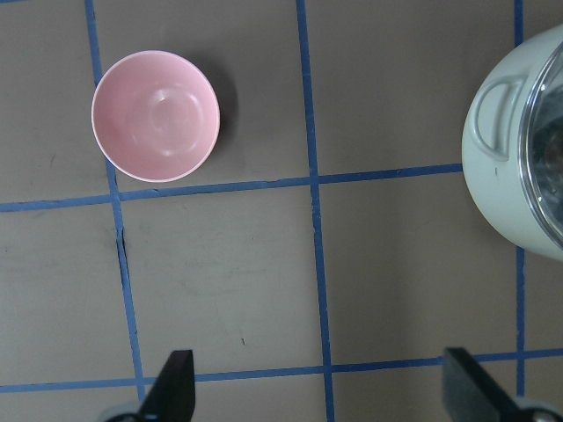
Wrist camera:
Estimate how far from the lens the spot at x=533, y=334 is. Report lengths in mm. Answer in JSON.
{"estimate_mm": 498}
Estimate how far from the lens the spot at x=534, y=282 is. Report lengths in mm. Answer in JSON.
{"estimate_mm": 489}
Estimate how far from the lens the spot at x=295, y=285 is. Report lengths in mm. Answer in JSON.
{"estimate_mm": 500}
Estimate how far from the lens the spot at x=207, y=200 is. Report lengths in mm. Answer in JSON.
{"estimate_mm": 490}
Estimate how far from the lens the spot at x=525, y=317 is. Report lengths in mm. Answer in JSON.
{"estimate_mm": 495}
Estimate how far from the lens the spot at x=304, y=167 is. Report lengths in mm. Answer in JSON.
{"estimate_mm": 482}
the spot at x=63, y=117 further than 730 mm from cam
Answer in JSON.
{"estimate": false}
